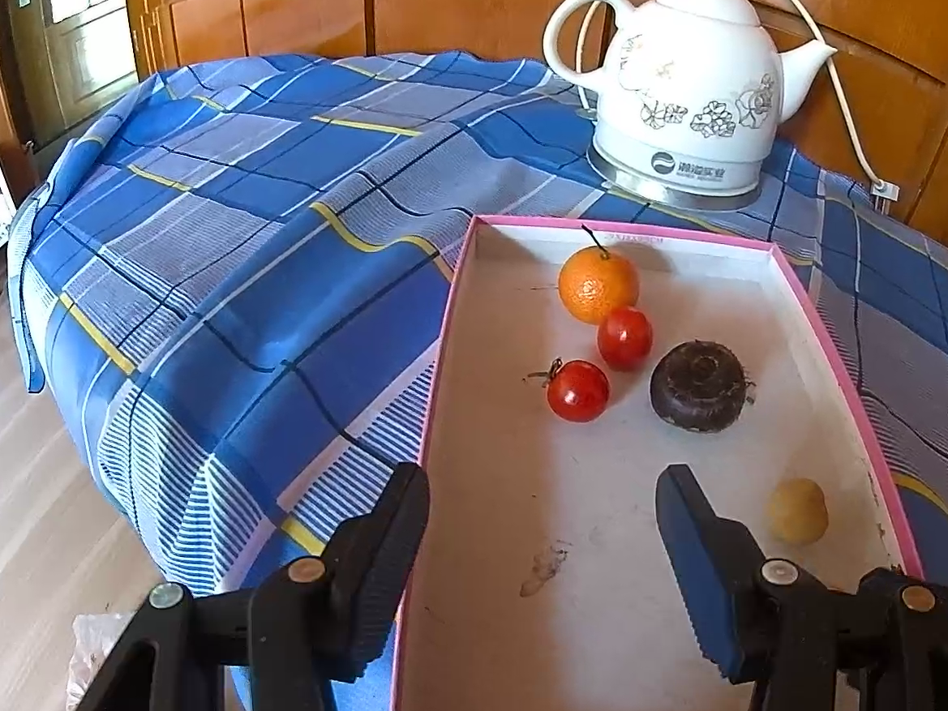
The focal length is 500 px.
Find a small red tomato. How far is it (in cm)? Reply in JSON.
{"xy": [624, 331], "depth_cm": 22.2}
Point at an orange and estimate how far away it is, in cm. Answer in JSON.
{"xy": [596, 280], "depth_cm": 23.9}
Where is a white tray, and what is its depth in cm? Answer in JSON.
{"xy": [565, 700], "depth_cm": 13.2}
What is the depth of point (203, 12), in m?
0.730
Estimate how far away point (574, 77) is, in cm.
36.2
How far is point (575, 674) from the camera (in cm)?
13.9
